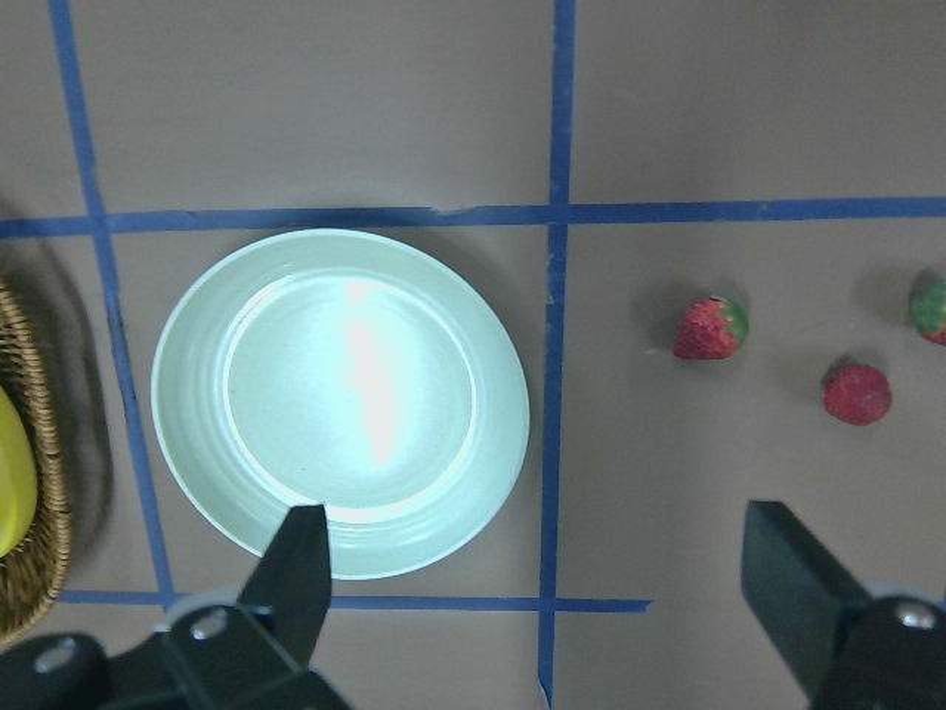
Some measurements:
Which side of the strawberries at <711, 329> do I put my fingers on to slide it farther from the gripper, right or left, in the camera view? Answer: left
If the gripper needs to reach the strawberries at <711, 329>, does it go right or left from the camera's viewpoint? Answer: right
